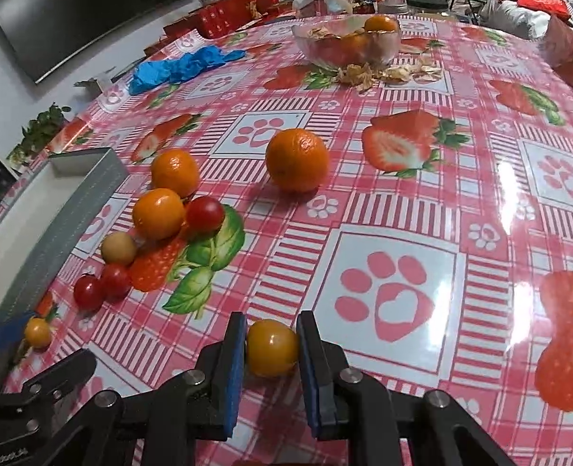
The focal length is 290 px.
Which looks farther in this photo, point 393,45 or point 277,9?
point 277,9

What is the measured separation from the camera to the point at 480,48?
29.0 cm

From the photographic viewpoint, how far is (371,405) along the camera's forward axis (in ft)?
0.20

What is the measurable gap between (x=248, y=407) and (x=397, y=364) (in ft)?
0.22

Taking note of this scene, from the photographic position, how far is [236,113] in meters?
0.28

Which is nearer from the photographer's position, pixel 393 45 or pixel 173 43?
pixel 393 45

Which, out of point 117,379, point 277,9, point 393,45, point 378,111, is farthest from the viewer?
point 277,9

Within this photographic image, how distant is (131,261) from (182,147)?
13.2 cm

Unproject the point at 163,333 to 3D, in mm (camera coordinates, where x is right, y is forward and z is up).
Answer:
(-67, 144, -55)

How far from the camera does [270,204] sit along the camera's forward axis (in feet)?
0.60

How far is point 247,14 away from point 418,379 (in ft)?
8.95

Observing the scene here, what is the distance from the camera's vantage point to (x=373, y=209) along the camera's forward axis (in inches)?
6.33

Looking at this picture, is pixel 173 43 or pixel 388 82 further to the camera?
pixel 173 43

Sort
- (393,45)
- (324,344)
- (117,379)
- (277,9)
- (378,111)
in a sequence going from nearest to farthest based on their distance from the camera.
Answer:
(324,344) < (117,379) < (378,111) < (393,45) < (277,9)

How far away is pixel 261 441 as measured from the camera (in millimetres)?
100

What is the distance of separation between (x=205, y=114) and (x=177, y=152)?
0.12 m

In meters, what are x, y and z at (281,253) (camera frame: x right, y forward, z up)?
(-0.003, 0.159, -0.011)

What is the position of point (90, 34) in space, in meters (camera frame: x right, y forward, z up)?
(-1.268, 1.279, 1.356)

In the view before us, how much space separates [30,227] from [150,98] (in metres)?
0.28

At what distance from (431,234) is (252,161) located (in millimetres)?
138

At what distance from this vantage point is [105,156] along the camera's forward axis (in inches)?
8.94

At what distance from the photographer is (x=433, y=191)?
0.522ft

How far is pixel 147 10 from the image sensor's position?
1.60 meters
